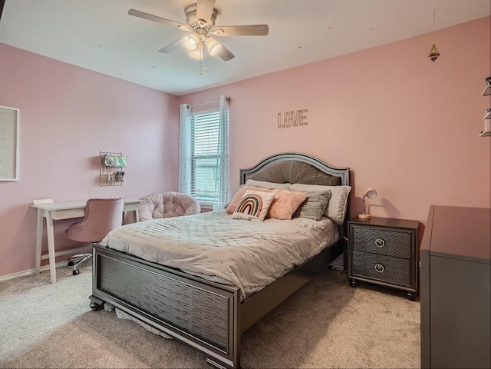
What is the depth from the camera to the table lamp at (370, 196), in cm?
273.3
